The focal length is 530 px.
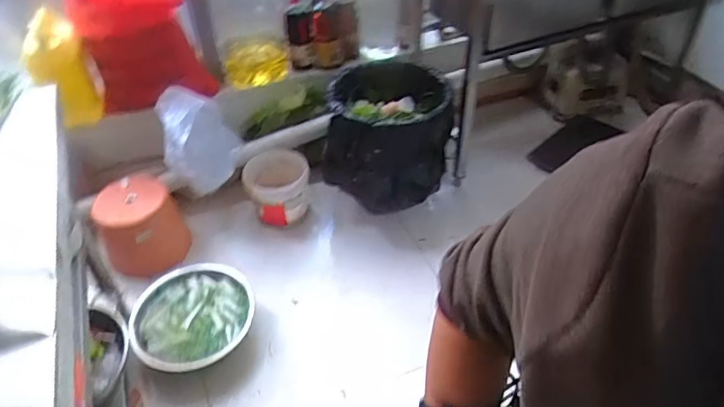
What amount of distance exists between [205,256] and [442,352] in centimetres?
176.6

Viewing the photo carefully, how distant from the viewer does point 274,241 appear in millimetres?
2192

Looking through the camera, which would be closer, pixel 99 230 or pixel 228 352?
pixel 228 352

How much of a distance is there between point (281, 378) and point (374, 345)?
304mm

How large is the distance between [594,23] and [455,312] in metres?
1.78

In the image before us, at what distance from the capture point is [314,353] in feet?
5.47

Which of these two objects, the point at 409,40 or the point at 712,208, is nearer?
the point at 712,208

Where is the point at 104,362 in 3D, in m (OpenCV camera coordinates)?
(-0.665, 0.410, 1.368)

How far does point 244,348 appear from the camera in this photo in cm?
161.3

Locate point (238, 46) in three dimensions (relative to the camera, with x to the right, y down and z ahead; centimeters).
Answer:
(-51.9, -66.0, 223.3)

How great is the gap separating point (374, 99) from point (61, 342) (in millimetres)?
1525

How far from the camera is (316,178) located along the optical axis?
6.846 feet

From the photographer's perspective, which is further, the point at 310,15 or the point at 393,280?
the point at 310,15

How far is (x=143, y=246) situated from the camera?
192.3 cm

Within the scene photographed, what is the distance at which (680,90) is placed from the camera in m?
2.36

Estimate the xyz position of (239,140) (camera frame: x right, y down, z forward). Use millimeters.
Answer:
(-485, -248, 2102)

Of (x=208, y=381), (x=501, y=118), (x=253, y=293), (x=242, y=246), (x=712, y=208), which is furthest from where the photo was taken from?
(x=501, y=118)

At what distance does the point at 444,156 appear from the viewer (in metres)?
2.03

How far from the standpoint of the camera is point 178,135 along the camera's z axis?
1.90 meters

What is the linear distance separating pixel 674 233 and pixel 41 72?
7.321 feet

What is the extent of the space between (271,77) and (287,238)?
0.66m

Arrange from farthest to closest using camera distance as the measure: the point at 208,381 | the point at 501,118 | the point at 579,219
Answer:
the point at 501,118
the point at 208,381
the point at 579,219

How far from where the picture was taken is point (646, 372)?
0.702 ft
